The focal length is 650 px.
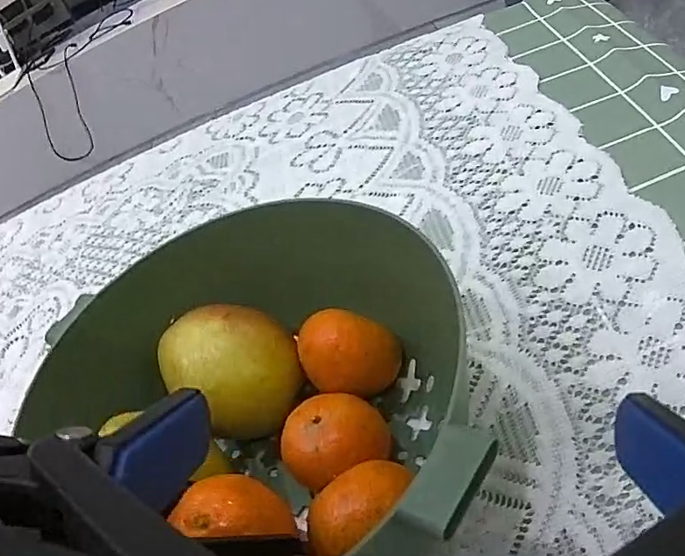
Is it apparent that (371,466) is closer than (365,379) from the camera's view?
Yes

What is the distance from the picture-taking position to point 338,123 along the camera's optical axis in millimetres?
506

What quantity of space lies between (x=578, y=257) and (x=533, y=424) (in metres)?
0.100

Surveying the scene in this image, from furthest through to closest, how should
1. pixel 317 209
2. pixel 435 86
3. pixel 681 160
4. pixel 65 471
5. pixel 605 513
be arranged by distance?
1. pixel 435 86
2. pixel 681 160
3. pixel 317 209
4. pixel 605 513
5. pixel 65 471

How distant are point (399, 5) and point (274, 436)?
1450 millimetres

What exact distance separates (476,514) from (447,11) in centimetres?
153.3

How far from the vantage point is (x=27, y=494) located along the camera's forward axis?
0.253 feet

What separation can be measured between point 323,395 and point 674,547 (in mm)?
215

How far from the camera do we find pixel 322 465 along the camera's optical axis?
25.1cm

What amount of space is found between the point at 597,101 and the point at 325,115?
0.220 m

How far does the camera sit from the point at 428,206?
1.280 ft

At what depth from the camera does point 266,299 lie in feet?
1.054

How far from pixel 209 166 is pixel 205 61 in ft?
3.798

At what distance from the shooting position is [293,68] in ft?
5.311

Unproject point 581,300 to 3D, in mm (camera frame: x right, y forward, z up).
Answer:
(113, 299, -12)

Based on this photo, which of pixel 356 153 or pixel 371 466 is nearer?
pixel 371 466

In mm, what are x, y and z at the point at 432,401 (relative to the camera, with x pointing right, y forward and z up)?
(39, 283, -54)

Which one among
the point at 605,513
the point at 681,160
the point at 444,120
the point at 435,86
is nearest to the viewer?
the point at 605,513

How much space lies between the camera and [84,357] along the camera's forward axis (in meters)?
0.298

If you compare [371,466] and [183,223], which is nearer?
[371,466]

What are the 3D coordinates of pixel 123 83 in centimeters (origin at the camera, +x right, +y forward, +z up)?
(-57.3, 158.2, 49.1)

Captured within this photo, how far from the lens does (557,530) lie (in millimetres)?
226

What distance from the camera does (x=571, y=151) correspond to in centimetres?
37.6
